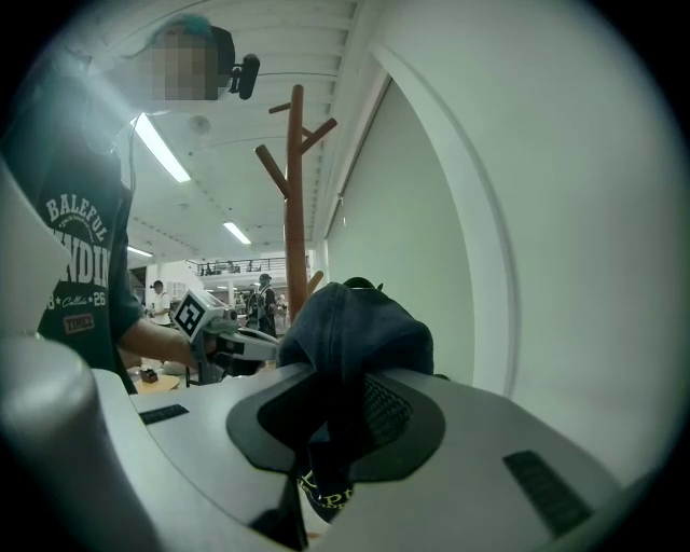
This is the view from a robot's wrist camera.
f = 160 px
> Distance of the spot at pixel x=317, y=372 from the lens? Round it. Tell me briefly.
I'd estimate 3 inches.
> What distance is the spot at pixel x=439, y=180 from the camera at? Round it. Tell me briefly.
About 25 inches.
> How far do you reckon the spot at pixel x=193, y=303 is from the spot at pixel x=335, y=175? Round it. Tell me briefly.
About 79 inches, straight-line.
> What's the range from the camera to the spot at pixel x=429, y=239? Round it. Tell me briefly.
30 inches or so.
> The spot at pixel x=335, y=175 and the spot at pixel x=317, y=176: which one is nearer to the camera? Tell me briefly.
Should be the spot at pixel x=335, y=175.
> What's the z-distance of the spot at pixel x=193, y=303 from the camera? Round it. Tell me briefly.
Around 8 inches.
> Determine the distance from the spot at pixel x=439, y=180 to the spot at pixel x=429, y=239. Round it. Tell me briefly.
11 inches or so.
> Depth of the spot at pixel x=259, y=173 from the viewer? Round it. Tell me briefly.
69 inches or so.
